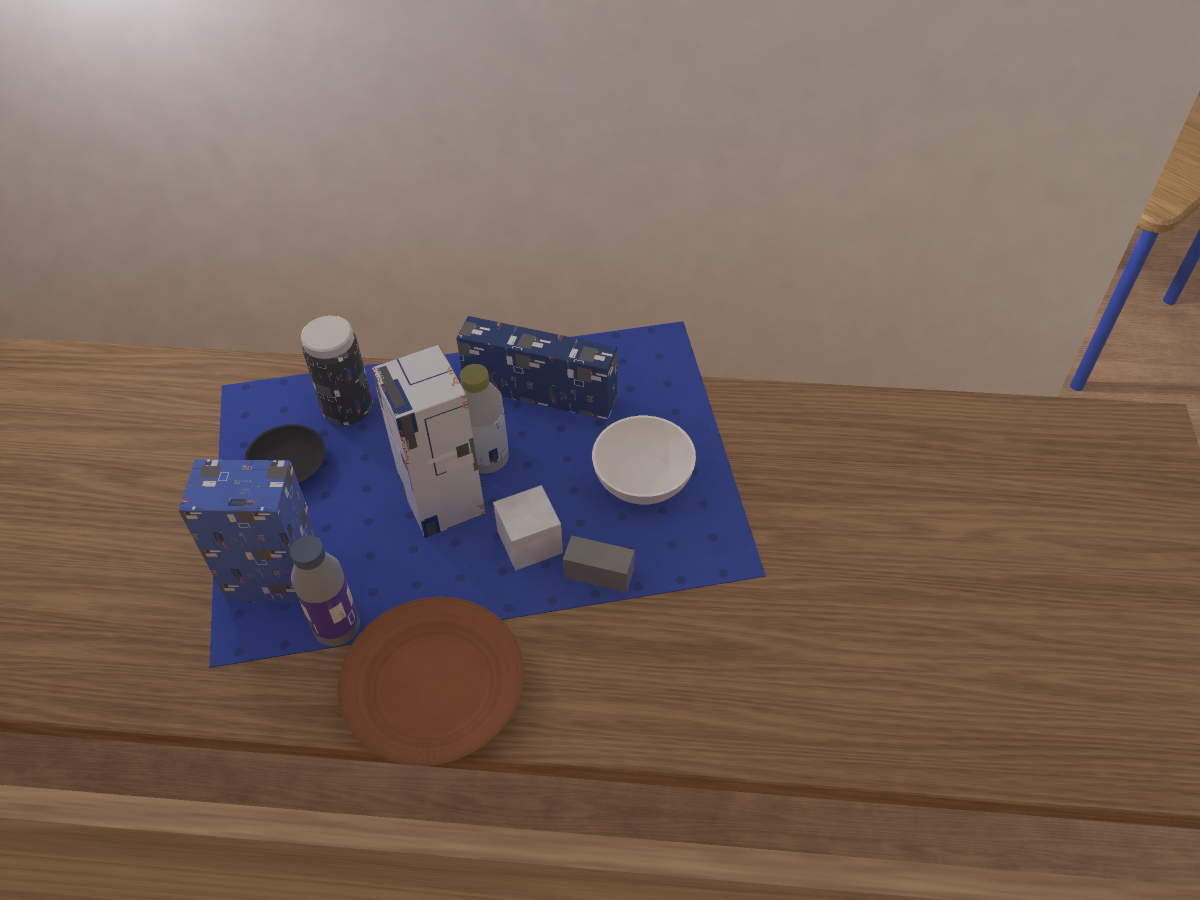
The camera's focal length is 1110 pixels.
Question: Looking at this photo, what's the depth of the box seen at 431,439? (Unit: inches)
Answer: 43.3 in

Question: If you measured from the camera, would the jar seen at 337,370 or the bottle seen at 323,592 be closer?
Answer: the bottle

Question: Estimate the camera's range to the plate seen at 430,681. (Unit: inches)
Answer: 43.3 in

Question: Is pixel 406,824 out past 50 in from the camera?
Answer: nope

Question: Pixel 857,202 and pixel 1180,226: which is further from the camera?
Answer: pixel 1180,226

Question: Depth estimate for pixel 892,119, please. (Unit: inches)
Answer: 56.2 in

Question: Need depth of pixel 462,640 from the camera. (Unit: inches)
Answer: 44.3 in

Question: Which would the camera see as farther away: pixel 608,362 or pixel 311,600?
Answer: pixel 608,362

